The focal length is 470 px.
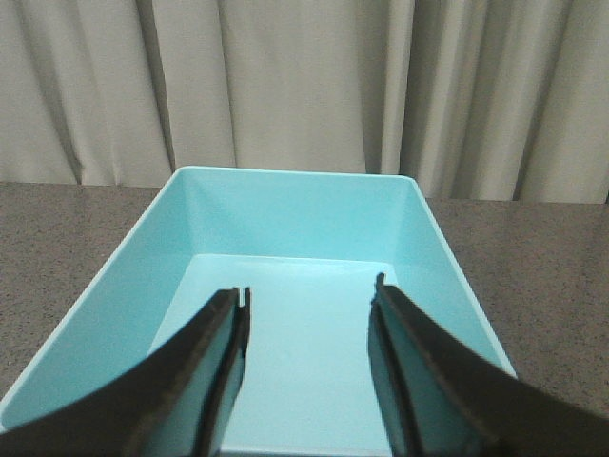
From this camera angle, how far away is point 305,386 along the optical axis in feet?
1.157

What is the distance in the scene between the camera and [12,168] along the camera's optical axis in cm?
66.4

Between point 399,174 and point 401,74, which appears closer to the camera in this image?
point 401,74

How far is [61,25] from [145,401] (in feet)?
2.094

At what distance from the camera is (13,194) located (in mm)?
635

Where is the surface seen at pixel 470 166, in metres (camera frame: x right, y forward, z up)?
(0.248, 0.703, 0.062)

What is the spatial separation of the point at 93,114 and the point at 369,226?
0.409 m

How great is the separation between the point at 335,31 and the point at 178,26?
0.191 m

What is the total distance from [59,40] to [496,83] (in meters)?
0.573

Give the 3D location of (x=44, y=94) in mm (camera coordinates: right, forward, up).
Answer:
(-346, 623, 149)

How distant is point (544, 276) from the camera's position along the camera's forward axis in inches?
19.90

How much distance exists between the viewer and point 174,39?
57.4 cm

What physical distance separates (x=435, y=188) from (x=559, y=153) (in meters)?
0.179

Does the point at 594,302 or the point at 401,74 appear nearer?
the point at 594,302

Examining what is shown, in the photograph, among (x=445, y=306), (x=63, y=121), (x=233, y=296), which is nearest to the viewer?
(x=233, y=296)

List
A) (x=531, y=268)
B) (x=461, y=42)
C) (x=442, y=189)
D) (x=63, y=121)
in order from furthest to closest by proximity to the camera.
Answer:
(x=442, y=189), (x=63, y=121), (x=461, y=42), (x=531, y=268)

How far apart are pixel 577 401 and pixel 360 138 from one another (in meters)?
0.410

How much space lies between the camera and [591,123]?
0.644m

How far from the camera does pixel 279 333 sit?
403 millimetres

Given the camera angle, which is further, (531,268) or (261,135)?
(261,135)

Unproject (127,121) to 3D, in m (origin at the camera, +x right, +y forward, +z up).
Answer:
(-0.236, 0.622, 0.114)

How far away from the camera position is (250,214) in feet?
1.604

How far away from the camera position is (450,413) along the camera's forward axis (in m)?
0.068
